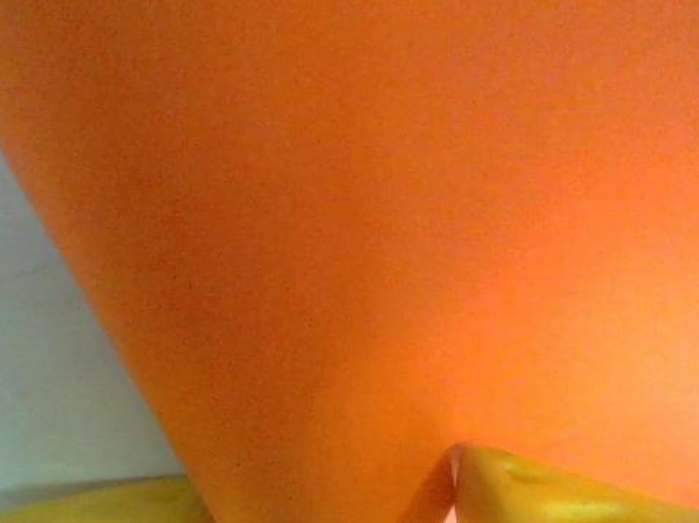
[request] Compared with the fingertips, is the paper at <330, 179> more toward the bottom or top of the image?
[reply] top
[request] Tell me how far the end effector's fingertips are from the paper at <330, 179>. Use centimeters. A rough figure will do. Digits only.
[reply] 5
